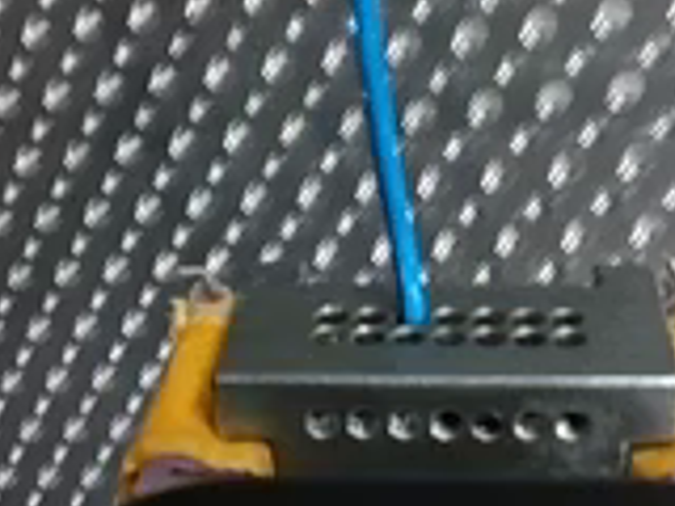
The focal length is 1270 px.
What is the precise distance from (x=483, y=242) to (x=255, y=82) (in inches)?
3.22

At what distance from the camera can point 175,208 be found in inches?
15.93

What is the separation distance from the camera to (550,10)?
32.9 cm

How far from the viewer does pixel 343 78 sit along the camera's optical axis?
0.36 meters

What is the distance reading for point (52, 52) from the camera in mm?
404

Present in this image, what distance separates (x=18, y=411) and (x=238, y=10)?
18.3 cm

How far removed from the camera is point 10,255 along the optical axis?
0.44 metres

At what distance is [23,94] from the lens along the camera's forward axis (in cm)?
41.5

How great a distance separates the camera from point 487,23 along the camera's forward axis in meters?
0.34

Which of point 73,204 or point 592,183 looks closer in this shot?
point 592,183

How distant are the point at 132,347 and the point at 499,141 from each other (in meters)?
0.16

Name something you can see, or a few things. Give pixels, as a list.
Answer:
- dark connector [453, 343]
- blue cable [373, 27]

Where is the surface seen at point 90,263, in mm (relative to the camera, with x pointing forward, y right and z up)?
(429, -81, -4)

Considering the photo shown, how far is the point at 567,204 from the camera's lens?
34.6 centimetres

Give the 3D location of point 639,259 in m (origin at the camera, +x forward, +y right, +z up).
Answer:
(0.343, 0.083, -0.002)

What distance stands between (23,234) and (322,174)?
118mm
